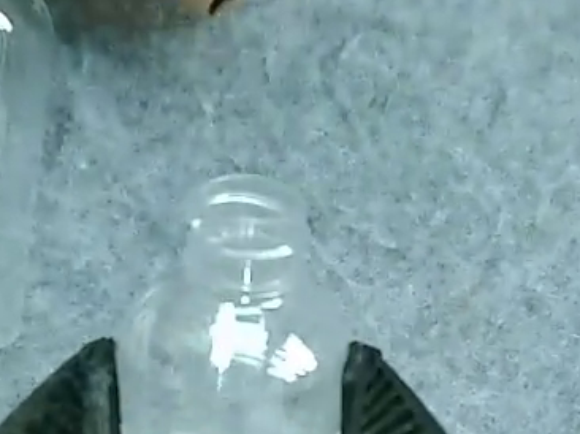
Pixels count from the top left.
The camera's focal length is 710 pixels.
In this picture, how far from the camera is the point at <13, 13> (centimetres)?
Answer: About 19.6 cm.
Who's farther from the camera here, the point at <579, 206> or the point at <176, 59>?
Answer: It would be the point at <579, 206>.
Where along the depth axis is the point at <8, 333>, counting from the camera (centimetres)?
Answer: Roughly 20.2 cm.
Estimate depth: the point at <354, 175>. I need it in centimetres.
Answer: 22.3 cm from the camera.
